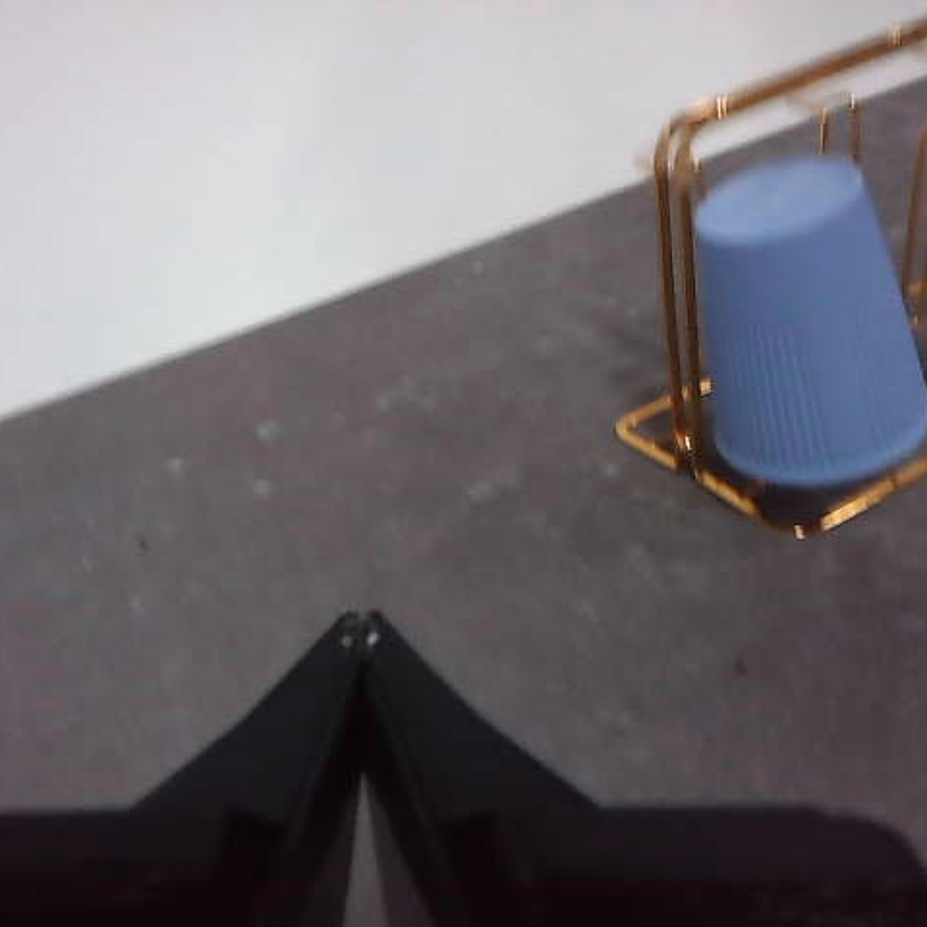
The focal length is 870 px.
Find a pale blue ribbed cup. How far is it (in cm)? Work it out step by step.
Position in the image: (819, 404)
Opposite edges: (750, 169), (841, 482)
Size in pixels = √((841 - 750)² + (482 - 169)²) = 326 px
True size ≈ 12.5 cm
Distance from the camera = focal length × true size / size in pixels = 870 × 12.5 / 326 = 33.4 cm
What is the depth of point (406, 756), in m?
0.088
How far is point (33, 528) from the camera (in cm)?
55.5
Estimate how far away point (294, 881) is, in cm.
8.0
